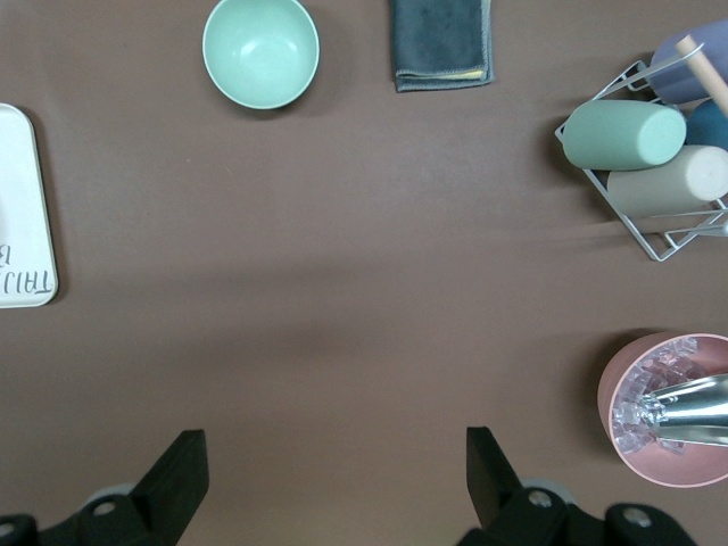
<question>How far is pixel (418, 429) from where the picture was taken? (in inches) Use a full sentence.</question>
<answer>As far as I can tell, pixel (418, 429) is 24.7 inches from the camera.</answer>
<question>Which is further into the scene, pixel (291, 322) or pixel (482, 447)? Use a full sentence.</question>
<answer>Comparing pixel (482, 447) and pixel (291, 322), the more distant object is pixel (291, 322).</answer>
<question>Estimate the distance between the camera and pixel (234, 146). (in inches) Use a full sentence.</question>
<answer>As far as I can tell, pixel (234, 146) is 22.5 inches from the camera.</answer>
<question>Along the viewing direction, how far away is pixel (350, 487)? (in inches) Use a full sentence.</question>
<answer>Seen from the camera, pixel (350, 487) lies at a depth of 25.3 inches.</answer>
